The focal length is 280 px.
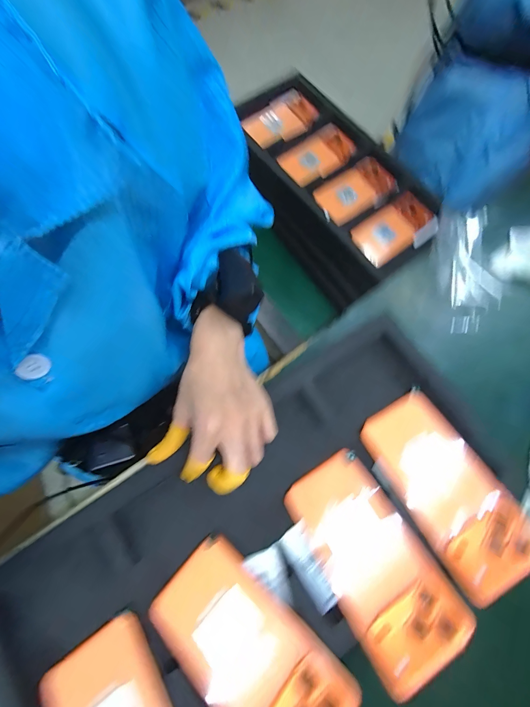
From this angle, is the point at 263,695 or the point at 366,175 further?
the point at 366,175

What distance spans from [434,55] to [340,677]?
3.028ft

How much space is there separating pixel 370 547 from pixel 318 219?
50.7 centimetres

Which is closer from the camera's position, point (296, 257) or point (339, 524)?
point (339, 524)

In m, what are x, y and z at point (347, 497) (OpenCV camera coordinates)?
(0.079, 0.138, 0.271)

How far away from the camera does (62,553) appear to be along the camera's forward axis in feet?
0.841

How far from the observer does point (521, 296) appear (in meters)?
0.368

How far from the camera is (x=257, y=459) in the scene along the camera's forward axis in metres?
0.261

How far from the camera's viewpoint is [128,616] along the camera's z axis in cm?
25.0

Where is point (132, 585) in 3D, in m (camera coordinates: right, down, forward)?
(-0.118, 0.206, 0.252)

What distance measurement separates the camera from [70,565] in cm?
25.6

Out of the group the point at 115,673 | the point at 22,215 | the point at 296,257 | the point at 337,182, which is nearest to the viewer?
the point at 22,215

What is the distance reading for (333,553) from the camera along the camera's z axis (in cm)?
25.6

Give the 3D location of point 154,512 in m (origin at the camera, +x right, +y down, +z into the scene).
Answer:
(-0.109, 0.157, 0.280)

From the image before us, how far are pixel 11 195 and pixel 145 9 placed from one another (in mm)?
117

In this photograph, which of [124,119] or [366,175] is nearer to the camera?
[124,119]

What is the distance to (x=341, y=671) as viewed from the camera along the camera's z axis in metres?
0.218

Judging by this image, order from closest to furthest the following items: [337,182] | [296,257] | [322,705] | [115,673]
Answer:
1. [322,705]
2. [115,673]
3. [337,182]
4. [296,257]

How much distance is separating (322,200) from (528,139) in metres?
0.362

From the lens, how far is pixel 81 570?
0.837 ft

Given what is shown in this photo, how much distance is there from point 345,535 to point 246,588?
3.95 inches

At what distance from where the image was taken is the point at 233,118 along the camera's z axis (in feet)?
0.831

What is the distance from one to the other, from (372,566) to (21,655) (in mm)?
305
